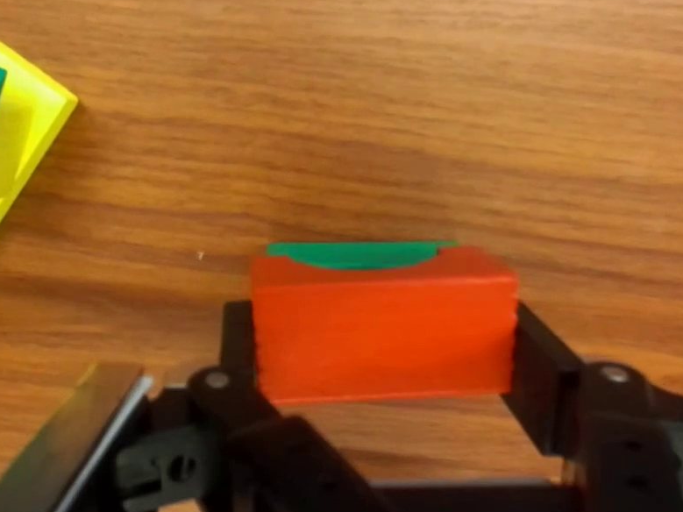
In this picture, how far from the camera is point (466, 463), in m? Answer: Maybe 0.223 meters.
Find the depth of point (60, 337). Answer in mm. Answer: Around 201 millimeters.
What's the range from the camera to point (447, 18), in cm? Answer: 19.2 centimeters, roughly.
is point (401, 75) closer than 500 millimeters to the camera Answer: yes
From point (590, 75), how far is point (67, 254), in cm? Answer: About 16.7 centimeters apart.
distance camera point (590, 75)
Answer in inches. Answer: Roughly 7.8 inches from the viewpoint.
